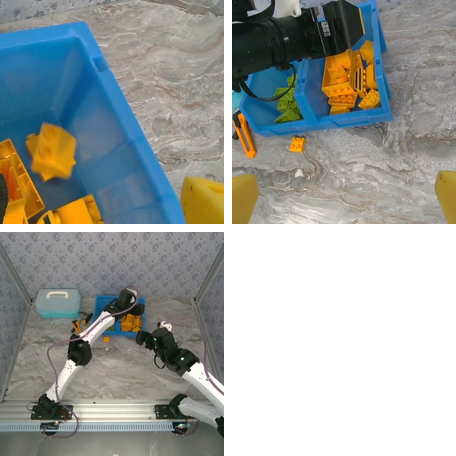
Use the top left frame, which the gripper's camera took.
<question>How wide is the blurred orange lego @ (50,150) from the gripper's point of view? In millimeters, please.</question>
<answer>42</answer>
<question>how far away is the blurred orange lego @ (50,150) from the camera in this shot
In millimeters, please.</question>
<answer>205</answer>
